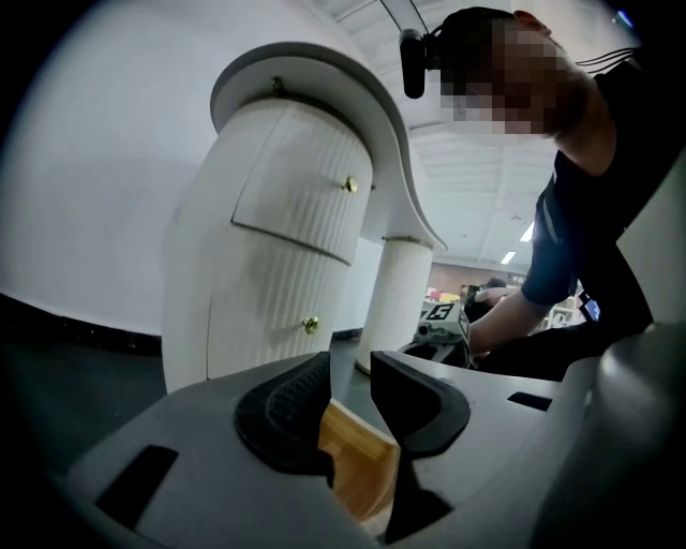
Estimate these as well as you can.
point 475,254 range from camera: 506.3 centimeters
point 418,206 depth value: 48.5 centimeters
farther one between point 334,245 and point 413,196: point 413,196
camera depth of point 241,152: 15.8 centimeters
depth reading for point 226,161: 15.3 centimeters
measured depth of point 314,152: 20.0 centimeters
